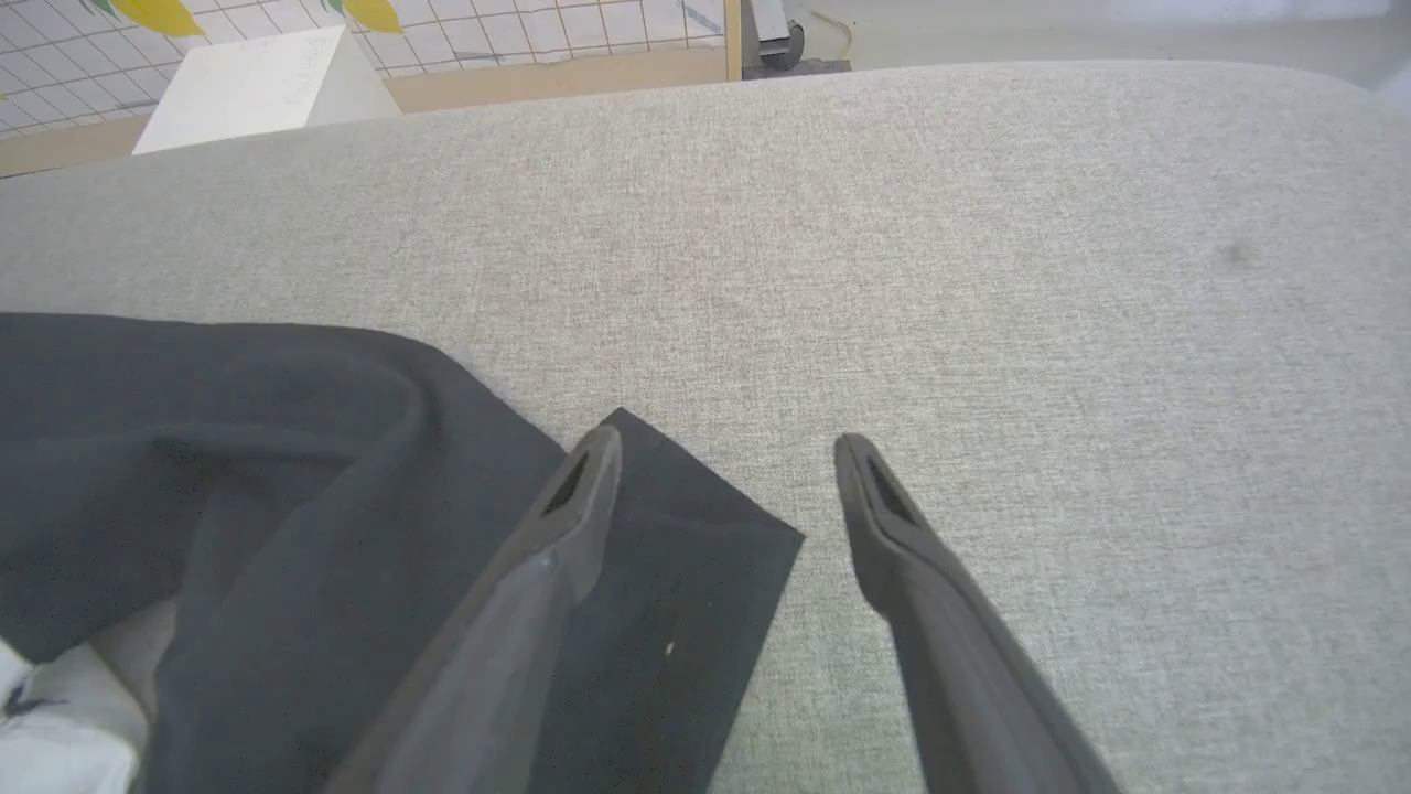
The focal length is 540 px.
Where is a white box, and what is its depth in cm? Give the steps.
Location: (291, 81)
Endpoints: (159, 101), (372, 70)
Size in pixels = sqrt((372 - 159)^2 + (101 - 70)^2) = 215 px
True size ≈ 24.6 cm
Distance = focal length * true size / size in pixels = 540 * 24.6 / 215 = 61.8 cm
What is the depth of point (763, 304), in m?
0.178
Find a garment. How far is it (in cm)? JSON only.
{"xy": [277, 472], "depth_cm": 15.8}
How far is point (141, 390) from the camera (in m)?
0.167
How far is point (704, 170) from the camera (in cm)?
21.1
